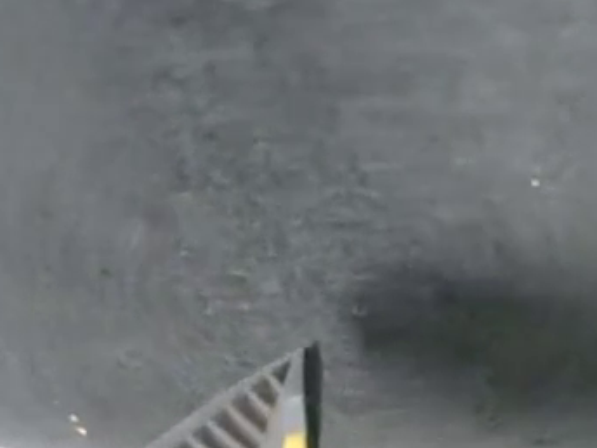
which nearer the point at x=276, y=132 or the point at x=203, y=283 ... the point at x=276, y=132
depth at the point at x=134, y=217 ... 128 millimeters
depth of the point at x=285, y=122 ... 104 millimeters
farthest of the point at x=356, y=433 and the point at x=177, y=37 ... the point at x=356, y=433
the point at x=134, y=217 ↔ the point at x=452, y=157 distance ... 54 millimeters
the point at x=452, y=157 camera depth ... 100 millimeters
